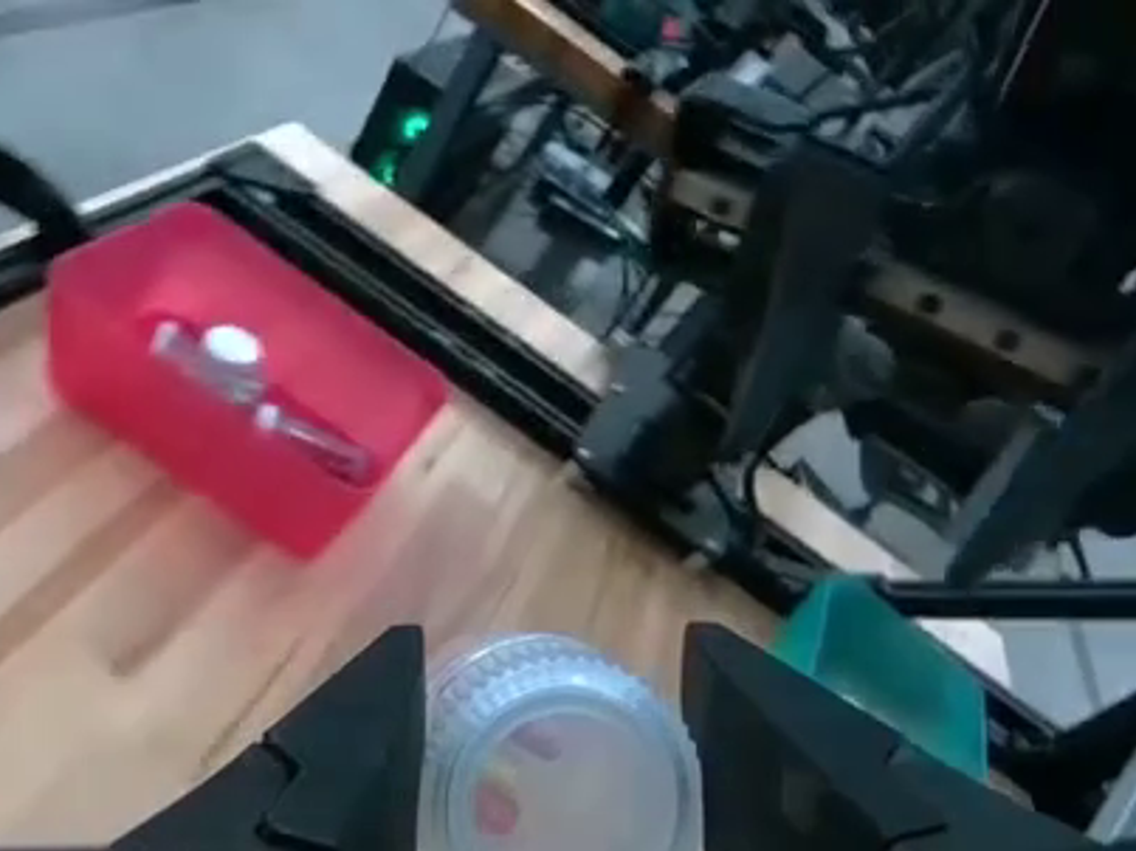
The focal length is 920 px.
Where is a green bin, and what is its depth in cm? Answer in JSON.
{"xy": [855, 646], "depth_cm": 61.7}
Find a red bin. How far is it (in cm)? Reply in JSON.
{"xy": [178, 271], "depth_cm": 52.2}
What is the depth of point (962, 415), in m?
0.254
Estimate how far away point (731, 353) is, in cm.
57.1
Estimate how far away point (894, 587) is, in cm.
62.2
